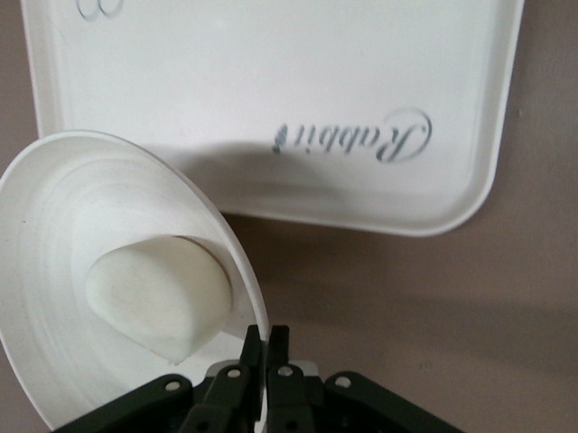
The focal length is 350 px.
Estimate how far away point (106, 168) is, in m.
0.181
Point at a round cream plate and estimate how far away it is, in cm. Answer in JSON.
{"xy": [46, 262], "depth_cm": 21.5}
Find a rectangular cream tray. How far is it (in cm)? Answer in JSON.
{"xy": [270, 71], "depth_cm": 19.8}
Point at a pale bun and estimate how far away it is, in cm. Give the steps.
Position in the image: (157, 297)
Opposite edges: (107, 253), (220, 329)
Span in pixels = sqrt((220 - 107)**2 + (329 - 253)**2) = 136 px
True span ~ 6.5 cm
Depth = focal length * true span / span in pixels = 350 * 6.5 / 136 = 16.7 cm
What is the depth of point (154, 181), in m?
0.178
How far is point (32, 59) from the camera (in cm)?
26.0
